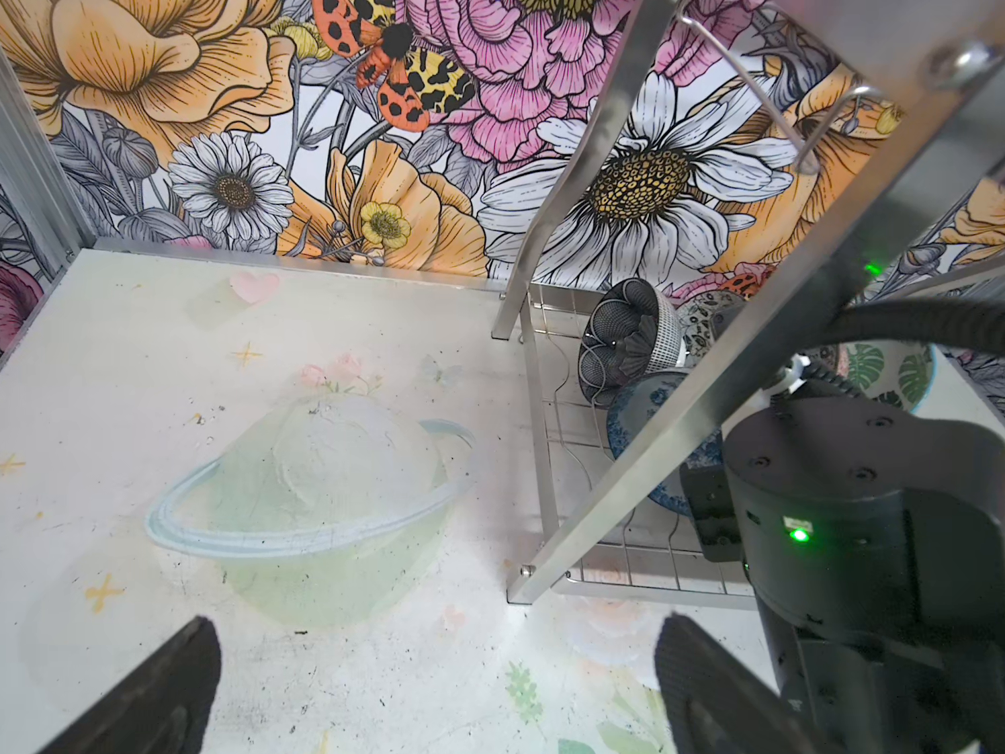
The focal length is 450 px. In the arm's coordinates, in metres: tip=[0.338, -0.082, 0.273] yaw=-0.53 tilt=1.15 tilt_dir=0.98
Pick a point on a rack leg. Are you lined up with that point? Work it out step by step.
Rack leg: at (673, 437)
Where the gripper would land if it went straight down: (380, 739)
Error right in the picture ≈ 0.099 m
Error up in the picture ≈ 0.079 m
Picture right, in the arm's axes = (cos(yaw), sin(yaw)) = (cos(-0.53), sin(-0.53)) = (0.863, -0.506)
Picture up, in the arm's axes = (-sin(yaw), cos(yaw)) = (0.506, 0.863)
Move = error right * picture right + error up * picture up = 0.099 * (0.863, -0.506) + 0.079 * (0.506, 0.863) = (0.125, 0.018) m
Goal = tip + move = (0.338, -0.082) + (0.125, 0.018) = (0.463, -0.064) m
Distance to move = sqrt(0.125^2 + 0.018^2) = 0.126 m
Lined up (within 0.02 m)? 0.126 >= 0.02, so no
